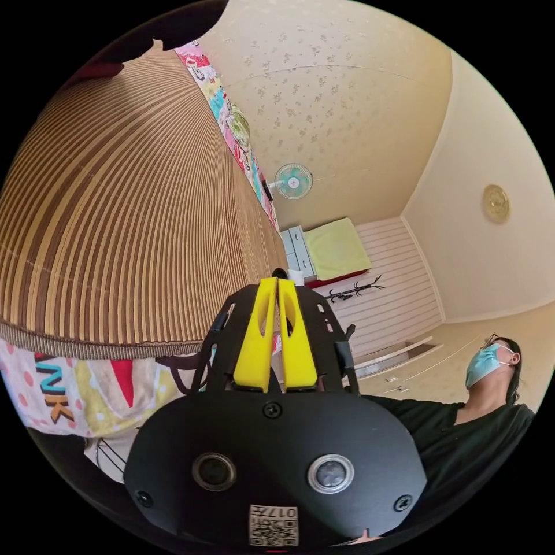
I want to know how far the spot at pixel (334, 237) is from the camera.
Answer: 2728 mm
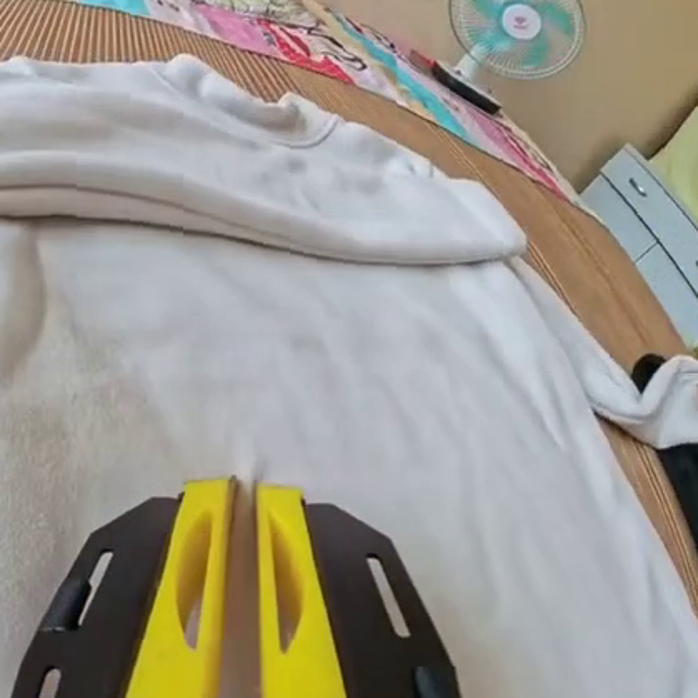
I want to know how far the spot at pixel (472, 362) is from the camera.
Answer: 340 mm
